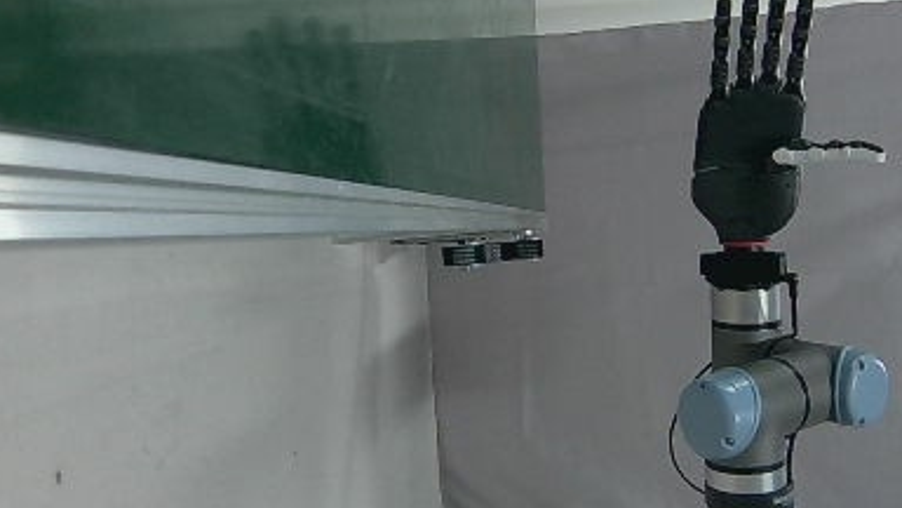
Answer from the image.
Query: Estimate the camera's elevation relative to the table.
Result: The camera is at 310 mm.
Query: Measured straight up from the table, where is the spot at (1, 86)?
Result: It's 204 mm up.
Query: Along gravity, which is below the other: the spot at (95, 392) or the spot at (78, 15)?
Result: The spot at (95, 392) is lower.
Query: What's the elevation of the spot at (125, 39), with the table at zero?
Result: It's 204 mm up.
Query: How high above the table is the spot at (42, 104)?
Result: It's 204 mm up.
